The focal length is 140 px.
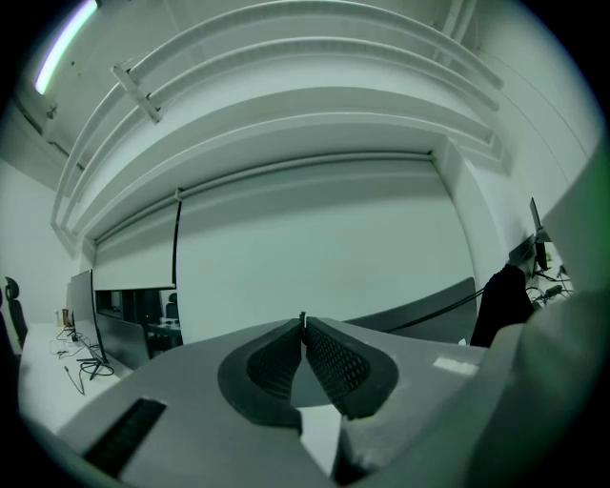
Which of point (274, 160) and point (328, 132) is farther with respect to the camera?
point (274, 160)

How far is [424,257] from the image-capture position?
0.60 meters

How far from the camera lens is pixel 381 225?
0.65 metres

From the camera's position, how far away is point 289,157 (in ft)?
2.39

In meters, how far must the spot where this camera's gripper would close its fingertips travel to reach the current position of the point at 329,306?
0.51

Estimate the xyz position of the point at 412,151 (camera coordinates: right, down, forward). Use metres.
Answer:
(0.702, -0.622, 0.724)

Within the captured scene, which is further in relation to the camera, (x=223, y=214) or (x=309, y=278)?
(x=223, y=214)

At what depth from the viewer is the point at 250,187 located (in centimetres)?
73.0

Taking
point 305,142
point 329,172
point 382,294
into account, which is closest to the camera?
point 382,294

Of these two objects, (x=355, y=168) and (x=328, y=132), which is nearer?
(x=328, y=132)

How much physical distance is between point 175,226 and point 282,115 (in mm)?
900

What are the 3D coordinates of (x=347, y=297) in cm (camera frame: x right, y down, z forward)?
(17.7, 22.3, 57.8)

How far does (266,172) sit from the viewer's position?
29.38 inches

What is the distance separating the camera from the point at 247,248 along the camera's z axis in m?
0.65

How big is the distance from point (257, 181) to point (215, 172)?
26.6 cm

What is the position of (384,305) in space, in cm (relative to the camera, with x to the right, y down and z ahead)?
(34.6, 26.5, 56.2)

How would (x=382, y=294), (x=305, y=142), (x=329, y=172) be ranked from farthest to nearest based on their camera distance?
1. (x=329, y=172)
2. (x=305, y=142)
3. (x=382, y=294)

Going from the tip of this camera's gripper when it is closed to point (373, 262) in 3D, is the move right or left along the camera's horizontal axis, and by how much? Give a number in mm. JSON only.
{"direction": "right", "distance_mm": 293}

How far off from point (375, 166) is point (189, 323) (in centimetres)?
133.6

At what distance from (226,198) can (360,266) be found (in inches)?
30.47

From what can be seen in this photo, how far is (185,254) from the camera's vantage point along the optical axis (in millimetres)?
659

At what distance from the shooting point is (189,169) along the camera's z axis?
24.51 inches

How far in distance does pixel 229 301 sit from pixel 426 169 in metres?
1.39

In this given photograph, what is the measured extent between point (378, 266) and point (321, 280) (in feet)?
0.87

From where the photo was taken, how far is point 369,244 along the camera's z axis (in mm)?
627

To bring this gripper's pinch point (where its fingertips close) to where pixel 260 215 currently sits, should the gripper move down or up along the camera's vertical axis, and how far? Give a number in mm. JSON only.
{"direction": "up", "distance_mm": 198}

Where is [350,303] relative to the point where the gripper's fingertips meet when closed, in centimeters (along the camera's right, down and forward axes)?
(18.1, 19.4, 46.2)
